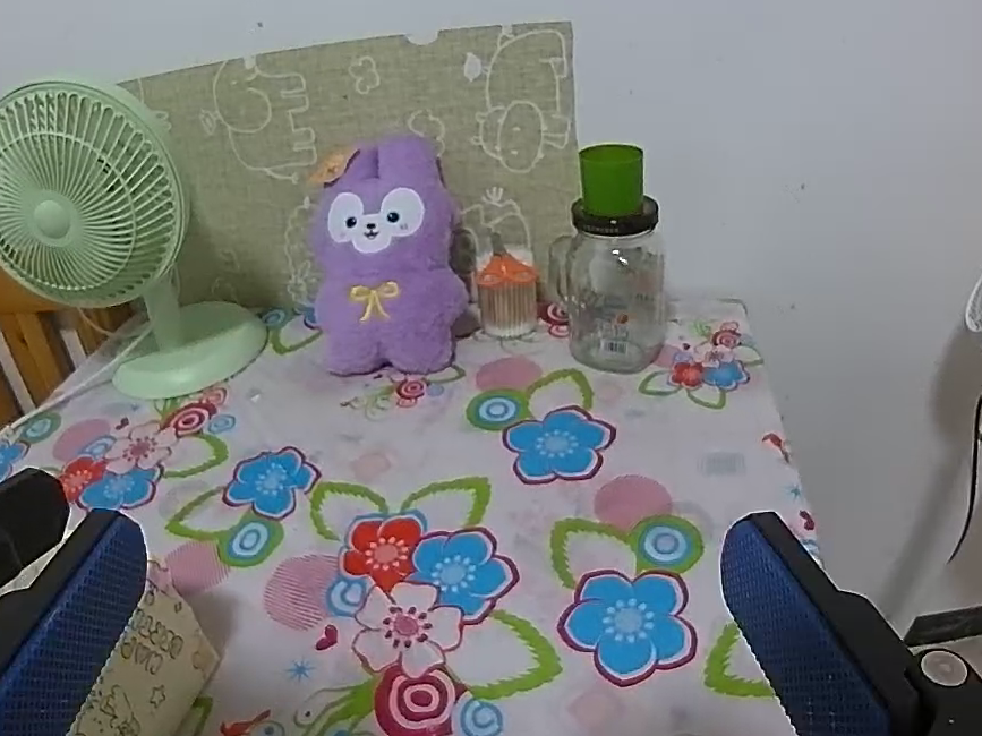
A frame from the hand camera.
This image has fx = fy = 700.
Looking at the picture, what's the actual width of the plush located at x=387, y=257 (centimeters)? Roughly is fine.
13 cm
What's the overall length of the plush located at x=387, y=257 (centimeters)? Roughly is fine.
23 cm
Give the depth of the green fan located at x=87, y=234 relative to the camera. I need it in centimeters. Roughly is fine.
53 cm
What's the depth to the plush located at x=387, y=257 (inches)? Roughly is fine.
24 in
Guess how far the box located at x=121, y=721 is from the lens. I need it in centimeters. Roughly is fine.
28 cm
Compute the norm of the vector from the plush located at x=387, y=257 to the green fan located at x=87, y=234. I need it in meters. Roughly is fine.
0.26 m
